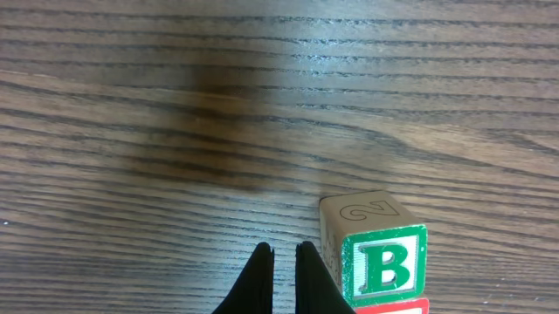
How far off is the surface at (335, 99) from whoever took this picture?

The camera is 11.0 cm from the surface at (335, 99).

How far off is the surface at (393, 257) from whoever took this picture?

The camera is 9.5 cm from the surface at (393, 257).

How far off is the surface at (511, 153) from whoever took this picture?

The camera is 12.3 cm from the surface at (511, 153).

